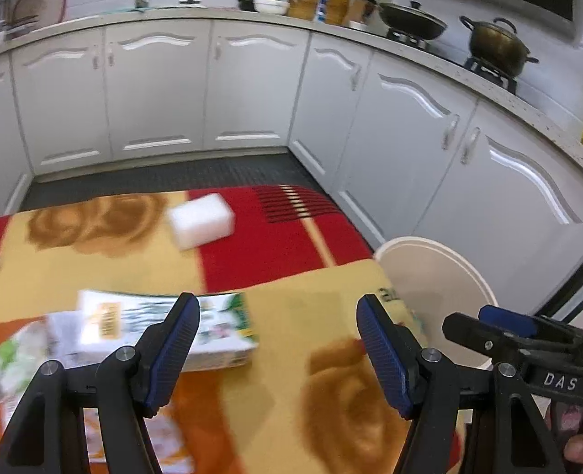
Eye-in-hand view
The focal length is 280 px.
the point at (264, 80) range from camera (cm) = 117
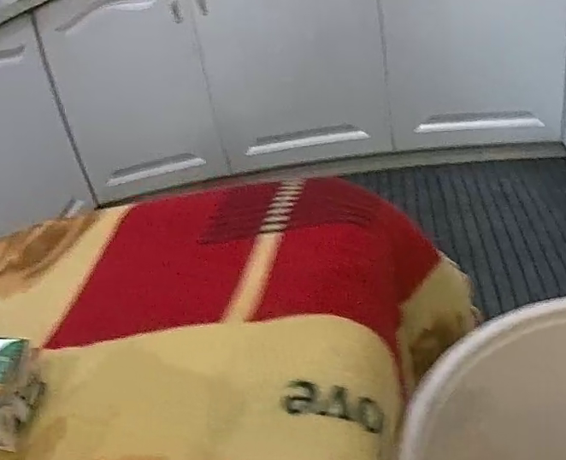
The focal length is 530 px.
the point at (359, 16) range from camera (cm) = 122
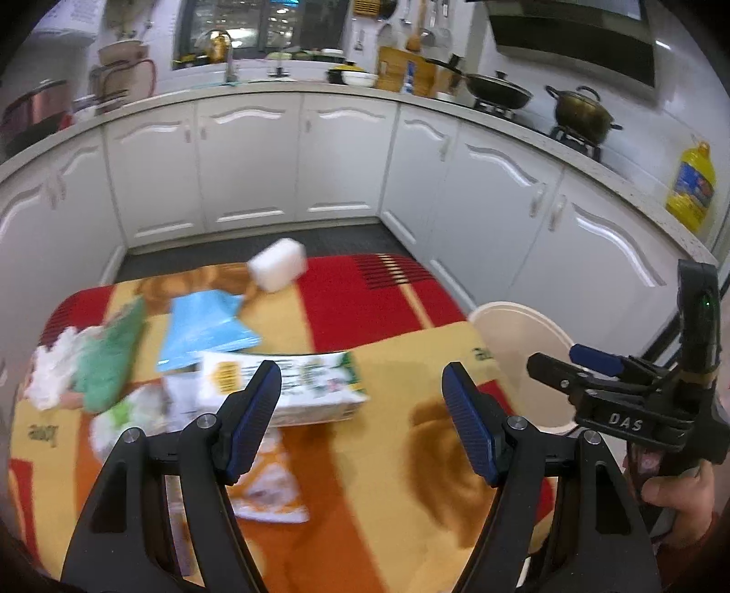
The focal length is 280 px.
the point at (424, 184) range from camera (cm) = 110
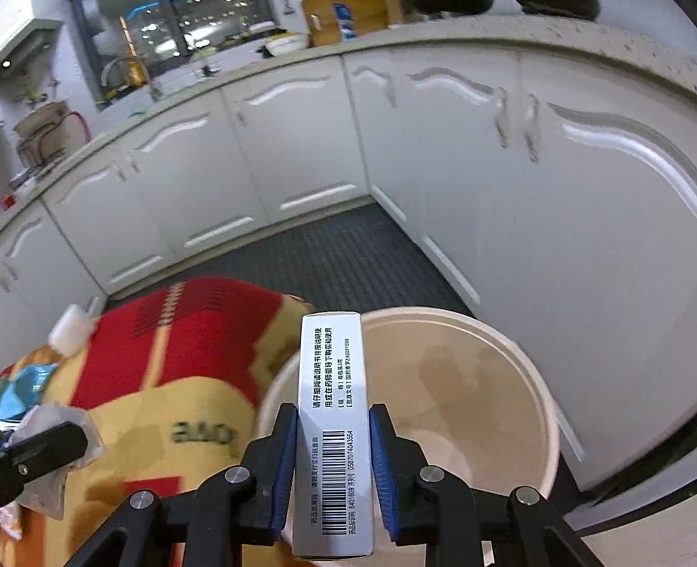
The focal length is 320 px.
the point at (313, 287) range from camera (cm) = 109
